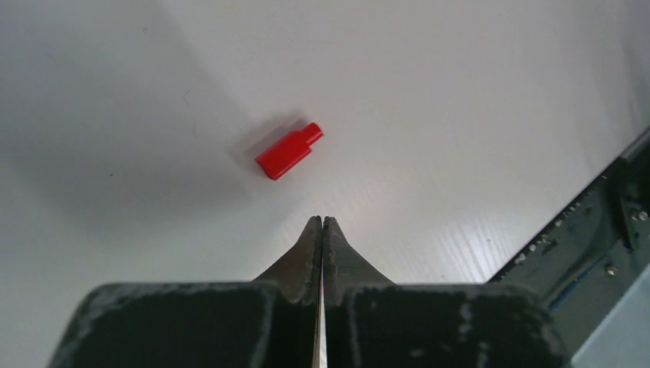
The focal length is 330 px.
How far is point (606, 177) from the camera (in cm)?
27.9
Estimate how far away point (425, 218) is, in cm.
20.5
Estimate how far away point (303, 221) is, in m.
0.173
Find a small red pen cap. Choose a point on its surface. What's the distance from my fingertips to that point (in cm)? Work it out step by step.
Where the fingertips would meet: pixel (323, 224), depth ≈ 14.9 cm
Small red pen cap: pixel (290, 149), depth ≈ 15.7 cm
Forward = object depth − fingertip depth = 15.7 − 14.9 = 0.8 cm
Right of the fingertips ≈ -1.6 cm
Down from the fingertips ≈ -3.5 cm
Total distance = √(forward² + right² + down²) = √(0.8² + (-1.6)² + (-3.5)²) = 3.9 cm
